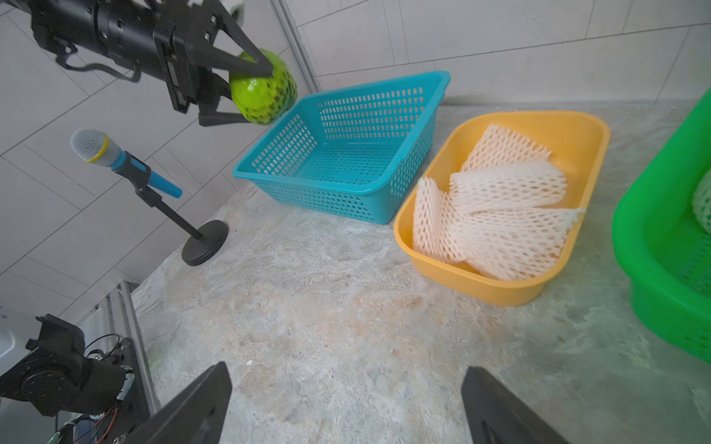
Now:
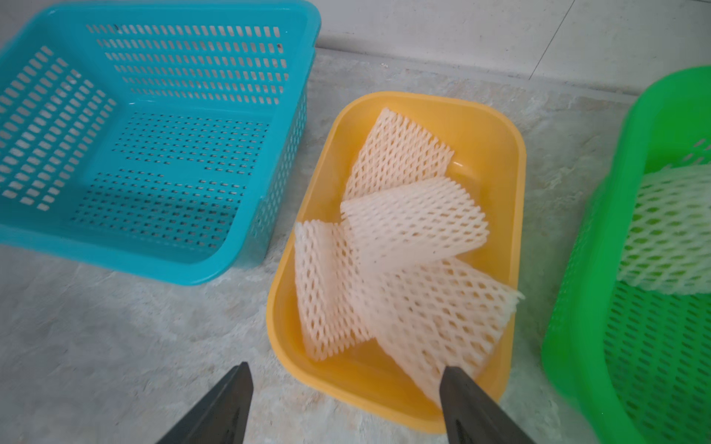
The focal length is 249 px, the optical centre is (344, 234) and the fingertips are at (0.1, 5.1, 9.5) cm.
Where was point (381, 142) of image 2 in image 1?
[487, 146]
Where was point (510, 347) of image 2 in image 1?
[570, 248]
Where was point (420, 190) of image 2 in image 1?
[513, 166]
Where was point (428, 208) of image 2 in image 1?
[516, 173]
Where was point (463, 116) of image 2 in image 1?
[558, 123]
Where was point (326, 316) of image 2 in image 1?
[431, 237]
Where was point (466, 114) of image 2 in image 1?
[561, 121]
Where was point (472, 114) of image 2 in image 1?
[565, 119]
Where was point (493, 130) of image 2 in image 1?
[585, 129]
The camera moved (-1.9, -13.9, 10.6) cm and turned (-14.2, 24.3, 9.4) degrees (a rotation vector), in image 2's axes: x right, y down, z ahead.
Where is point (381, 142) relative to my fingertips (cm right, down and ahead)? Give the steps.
In image 1: (487, 146)
Lens distortion: small
Corrected for the turn = (487, 146) rotated by (14.2, -24.3, -9.4) degrees = (357, 71)
Parallax in y = 71 - 142 = -71 px
Pixels from centre = 71 - 234 = -163 px
Depth = (focal length * move down - pixels from centre * move ahead) / parallax = (249 * (-13.9) - (-163) * 10.6) / (-71) = (-3461.1 - (-1727.8)) / (-71) = -1733.3 / (-71) = 24.4 cm
Right of the camera ~ 3.6 cm
Down from the camera ~ -8.5 cm
Offset = (right, down, depth) - fingertips = (3.6, -8.5, 24.4) - (0.1, 5.1, 9.5) = (3.5, -13.6, 14.9) cm
Between the fingers? no
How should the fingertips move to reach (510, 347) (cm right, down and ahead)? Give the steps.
In image 1: (570, 248)
Lens distortion: small
Corrected for the turn = (570, 248) rotated by (14.2, -24.3, -9.4) degrees = (423, 167)
Parallax in y = 167 - 347 = -180 px
Pixels from centre = 167 - 234 = -67 px
Depth = (focal length * move down - pixels from centre * move ahead) / parallax = (249 * (-13.9) - (-67) * 10.6) / (-180) = (-3461.1 - (-710.2)) / (-180) = -2750.9 / (-180) = 15.3 cm
Right of the camera ~ 10.2 cm
Down from the camera ~ 6.4 cm
Offset = (right, down, depth) - fingertips = (10.2, 6.4, 15.3) - (0.1, 5.1, 9.5) = (10.1, 1.3, 5.8) cm
Between the fingers? no
